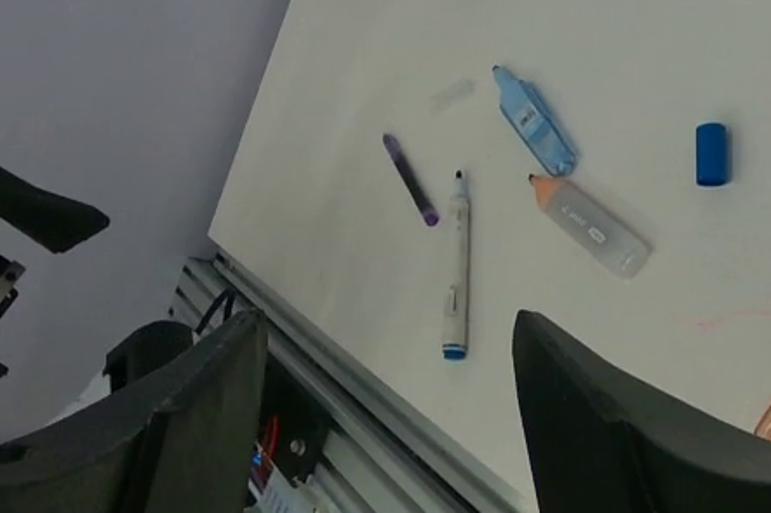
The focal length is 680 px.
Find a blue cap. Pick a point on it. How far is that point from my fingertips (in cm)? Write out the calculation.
Where the fingertips would meet: at (388, 324), depth ≈ 14.9 cm
Blue cap: at (712, 136), depth ≈ 34.9 cm
Forward = object depth - fingertip depth = 34.9 - 14.9 = 20.0 cm
Right of the fingertips ≈ 16.4 cm
Down from the fingertips ≈ -7.0 cm
Total distance = √(forward² + right² + down²) = √(20.0² + 16.4² + (-7.0)²) = 26.8 cm
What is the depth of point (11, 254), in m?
0.77
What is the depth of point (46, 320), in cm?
81.4
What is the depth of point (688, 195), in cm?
36.4
